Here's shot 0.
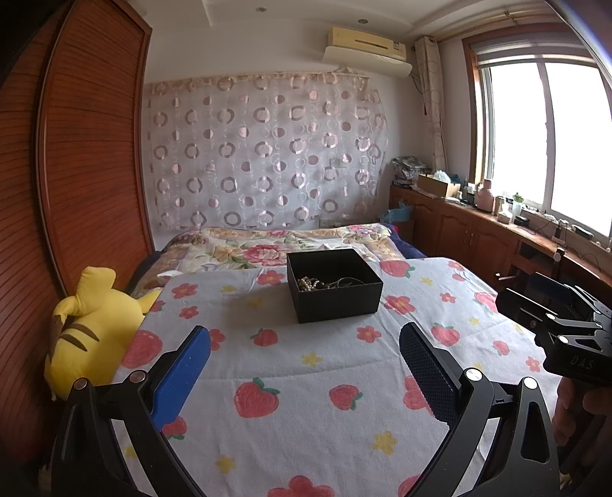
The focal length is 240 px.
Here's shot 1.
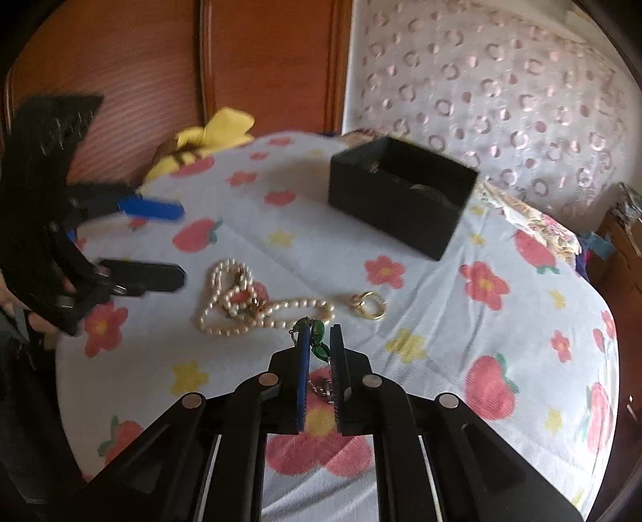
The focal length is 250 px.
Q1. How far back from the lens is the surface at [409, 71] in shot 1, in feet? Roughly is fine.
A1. It's about 5 feet away.

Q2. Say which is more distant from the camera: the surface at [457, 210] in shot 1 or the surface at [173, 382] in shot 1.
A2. The surface at [457, 210] in shot 1 sits farther back.

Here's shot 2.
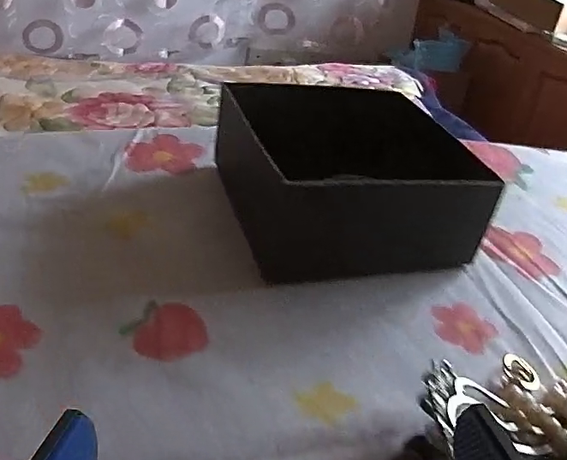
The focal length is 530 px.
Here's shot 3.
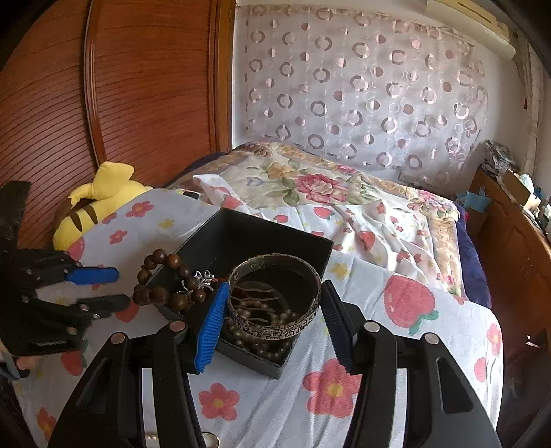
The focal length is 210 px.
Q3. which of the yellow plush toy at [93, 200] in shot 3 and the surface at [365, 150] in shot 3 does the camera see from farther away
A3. The surface at [365, 150] in shot 3 is the farther one.

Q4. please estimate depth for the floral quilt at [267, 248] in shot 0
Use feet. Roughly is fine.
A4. Somewhere near 4 feet.

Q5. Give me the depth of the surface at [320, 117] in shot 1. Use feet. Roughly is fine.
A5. It's about 4 feet away.

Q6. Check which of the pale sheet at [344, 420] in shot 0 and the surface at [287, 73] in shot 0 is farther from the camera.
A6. The surface at [287, 73] in shot 0 is further away.

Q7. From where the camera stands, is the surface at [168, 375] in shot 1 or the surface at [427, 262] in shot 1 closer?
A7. The surface at [168, 375] in shot 1 is nearer.

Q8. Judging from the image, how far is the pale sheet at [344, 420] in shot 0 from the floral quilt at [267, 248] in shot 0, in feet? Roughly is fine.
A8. Best guess: 4 feet.

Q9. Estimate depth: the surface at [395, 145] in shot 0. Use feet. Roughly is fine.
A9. Maybe 7 feet.

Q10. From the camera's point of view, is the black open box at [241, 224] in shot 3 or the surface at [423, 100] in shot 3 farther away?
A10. The farther one is the surface at [423, 100] in shot 3.

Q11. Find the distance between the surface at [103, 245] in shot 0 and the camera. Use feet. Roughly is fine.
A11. I'd say 2 feet.

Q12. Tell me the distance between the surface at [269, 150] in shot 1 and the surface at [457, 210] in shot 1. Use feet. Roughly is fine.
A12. Roughly 1 foot.

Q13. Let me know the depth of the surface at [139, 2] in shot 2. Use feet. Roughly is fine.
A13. Depth: 6 feet.

